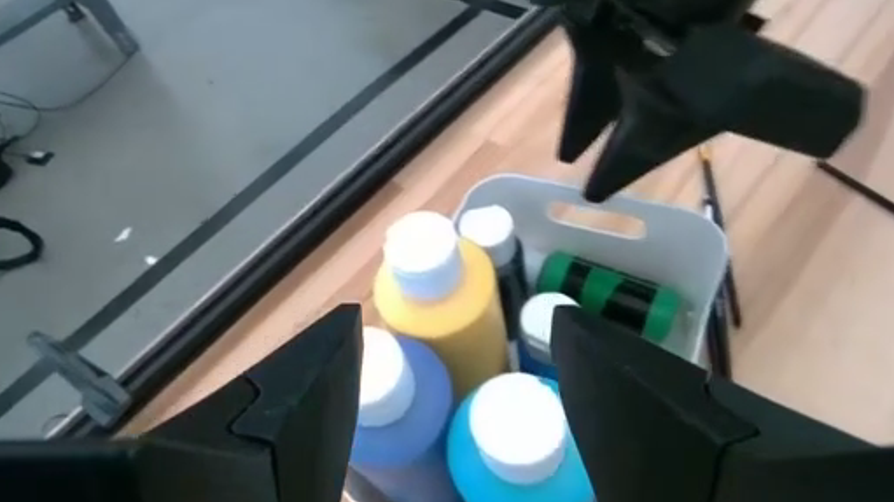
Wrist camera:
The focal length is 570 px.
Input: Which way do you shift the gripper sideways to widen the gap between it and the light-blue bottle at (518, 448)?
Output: left
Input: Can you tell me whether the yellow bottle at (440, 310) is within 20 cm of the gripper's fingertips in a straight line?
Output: yes
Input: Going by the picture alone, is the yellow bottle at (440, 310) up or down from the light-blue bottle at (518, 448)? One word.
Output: up
